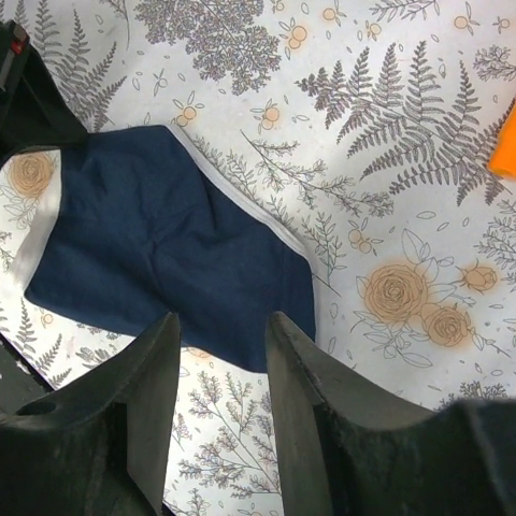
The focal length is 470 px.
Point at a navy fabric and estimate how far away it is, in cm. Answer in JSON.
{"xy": [158, 249], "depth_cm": 34.7}
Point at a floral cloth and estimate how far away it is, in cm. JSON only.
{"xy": [497, 296], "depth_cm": 31.1}
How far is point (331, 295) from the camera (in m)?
0.33
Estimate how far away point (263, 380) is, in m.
0.34
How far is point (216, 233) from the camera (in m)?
0.34
